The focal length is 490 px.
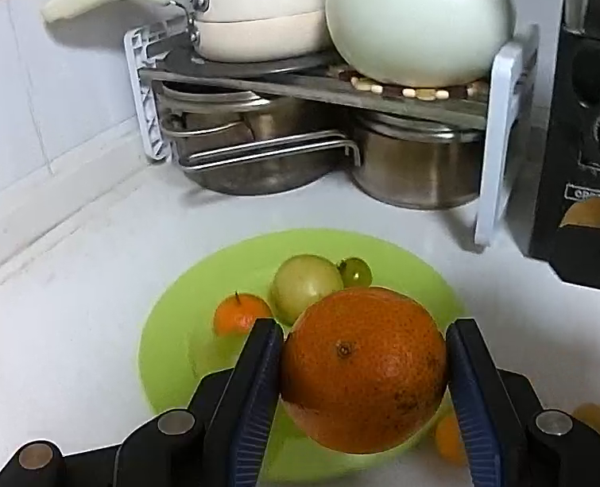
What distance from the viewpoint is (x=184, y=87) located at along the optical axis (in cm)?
46.3

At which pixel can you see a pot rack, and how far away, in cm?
(338, 94), 37.7 cm

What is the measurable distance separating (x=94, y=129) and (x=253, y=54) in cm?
21.6

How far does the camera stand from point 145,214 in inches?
19.49

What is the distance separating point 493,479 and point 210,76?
0.433 m

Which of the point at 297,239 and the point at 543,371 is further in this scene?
the point at 297,239

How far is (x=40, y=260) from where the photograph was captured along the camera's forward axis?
0.443m

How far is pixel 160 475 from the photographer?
6.7cm

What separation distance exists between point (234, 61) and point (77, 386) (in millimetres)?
318

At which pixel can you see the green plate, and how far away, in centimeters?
(417,262), 36.6 centimeters

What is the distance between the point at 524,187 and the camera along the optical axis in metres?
0.474

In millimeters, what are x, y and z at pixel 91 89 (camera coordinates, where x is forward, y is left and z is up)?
(492, 236, 165)

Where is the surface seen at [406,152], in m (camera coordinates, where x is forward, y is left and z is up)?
(0.424, -0.094, 0.081)

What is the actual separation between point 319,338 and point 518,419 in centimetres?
4.9

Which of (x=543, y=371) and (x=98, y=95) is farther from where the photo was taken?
(x=98, y=95)

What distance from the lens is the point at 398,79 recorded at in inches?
13.92

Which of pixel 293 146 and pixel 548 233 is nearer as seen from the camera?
pixel 548 233

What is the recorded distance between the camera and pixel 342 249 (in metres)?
0.393

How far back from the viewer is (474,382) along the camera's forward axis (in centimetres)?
8.8
